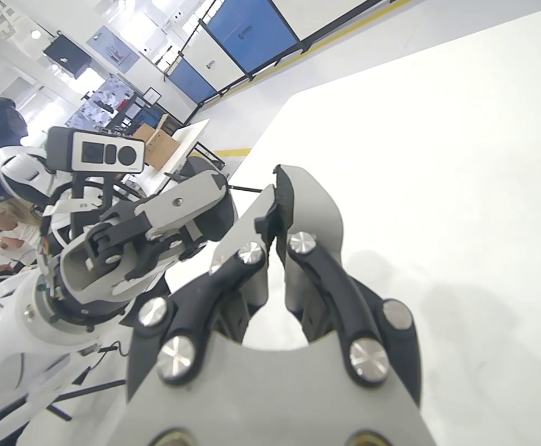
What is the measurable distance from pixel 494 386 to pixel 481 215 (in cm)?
12.8

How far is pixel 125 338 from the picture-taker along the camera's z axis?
90.88 inches

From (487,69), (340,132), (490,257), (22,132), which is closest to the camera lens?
(490,257)

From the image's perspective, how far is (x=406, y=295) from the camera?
9.04 inches

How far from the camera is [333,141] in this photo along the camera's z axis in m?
0.42

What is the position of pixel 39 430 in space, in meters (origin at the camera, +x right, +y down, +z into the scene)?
(-2.028, 1.802, 2.555)

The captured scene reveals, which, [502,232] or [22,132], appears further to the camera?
[22,132]

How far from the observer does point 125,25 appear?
420.8 centimetres

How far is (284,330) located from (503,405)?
0.19 metres

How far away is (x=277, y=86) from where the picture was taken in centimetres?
263.1

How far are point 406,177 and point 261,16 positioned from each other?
318.9 cm

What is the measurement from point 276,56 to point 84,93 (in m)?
3.85

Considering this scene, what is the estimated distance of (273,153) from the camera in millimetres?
552

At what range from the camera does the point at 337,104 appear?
18.38 inches

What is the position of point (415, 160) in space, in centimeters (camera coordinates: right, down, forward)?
(17.8, -7.8, 28.6)

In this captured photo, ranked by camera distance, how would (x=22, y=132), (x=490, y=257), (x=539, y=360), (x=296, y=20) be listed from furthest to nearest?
(x=296, y=20) > (x=22, y=132) > (x=490, y=257) > (x=539, y=360)

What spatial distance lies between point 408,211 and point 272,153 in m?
0.35

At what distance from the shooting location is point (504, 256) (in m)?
0.19

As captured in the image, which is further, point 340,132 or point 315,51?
point 315,51

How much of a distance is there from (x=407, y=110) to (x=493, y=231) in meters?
0.21

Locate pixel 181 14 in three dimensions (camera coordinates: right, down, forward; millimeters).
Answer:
(-1590, -3792, 4081)

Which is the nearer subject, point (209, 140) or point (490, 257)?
point (490, 257)

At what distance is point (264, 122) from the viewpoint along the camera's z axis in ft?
7.82
